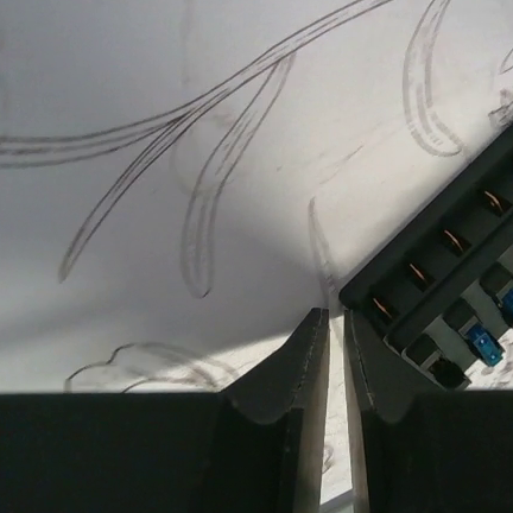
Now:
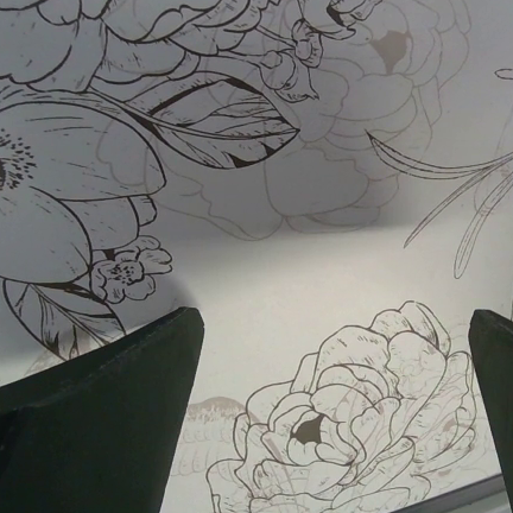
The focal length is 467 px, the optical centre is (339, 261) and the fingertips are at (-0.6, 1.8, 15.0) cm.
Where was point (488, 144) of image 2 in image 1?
[162, 77]
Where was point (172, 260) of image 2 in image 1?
out of view
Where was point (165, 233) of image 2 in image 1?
out of view
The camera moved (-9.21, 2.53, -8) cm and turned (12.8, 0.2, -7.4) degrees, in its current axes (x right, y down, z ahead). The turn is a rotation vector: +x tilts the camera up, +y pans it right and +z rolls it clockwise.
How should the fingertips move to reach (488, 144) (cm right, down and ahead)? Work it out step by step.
In image 1: (162, 77)
Lens distortion: small
With the camera's turn undone = (162, 77) rotated by (-12.8, -0.2, 7.4) degrees = (189, 170)
Disparity in x = 189 - 488 = -299 px
Pixels from centre = 189 - 339 = -150 px
Depth = (focal length · move right - pixels from centre · move ahead) / disparity = (467 · (-9.21) - (-150) · (-8)) / (-299) = (-4301.07 - 1200) / (-299) = -5501.07 / (-299) = 18.4 cm
Right of the camera = (x - centre x) · depth / focal length = (488 - 339) · 18.4 / 467 = 5.9 cm
Down from the camera = (y - centre y) · depth / focal length = (144 - 261) · 18.4 / 467 = -4.6 cm
From the fingertips = (right, down, depth) - fingertips = (5.9, -4.6, 18.4) - (-0.6, 1.8, 15.0) = (6.5, -6.4, 3.4) cm
Would the fingertips close on that exact spot? no
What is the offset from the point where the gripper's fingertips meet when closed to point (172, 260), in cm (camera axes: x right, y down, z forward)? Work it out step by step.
In image 1: out of view, so can't triangulate
Estimated depth ≈ 14.9 cm
Right of the camera = (x - centre x) · depth / focal length = (172 - 339) · 14.9 / 467 = -5.3 cm
Down from the camera = (y - centre y) · depth / focal length = (260 - 261) · 14.9 / 467 = 0.0 cm
From the fingertips = (right, down, depth) - fingertips = (-5.3, 0.0, 14.9) - (-0.6, 1.8, 15.0) = (-4.7, -1.8, -0.1) cm
Would the fingertips close on that exact spot? maybe
